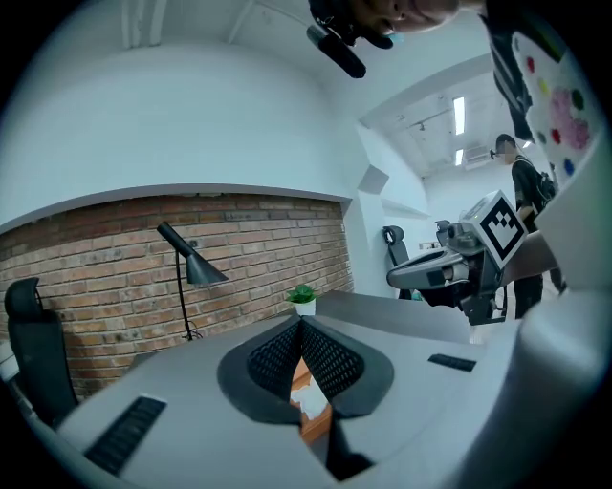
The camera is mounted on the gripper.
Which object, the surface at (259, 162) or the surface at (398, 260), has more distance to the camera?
the surface at (398, 260)
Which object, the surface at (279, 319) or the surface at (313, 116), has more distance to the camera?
the surface at (313, 116)
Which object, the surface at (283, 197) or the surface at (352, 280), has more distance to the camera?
the surface at (352, 280)
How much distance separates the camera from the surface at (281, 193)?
31.1 in
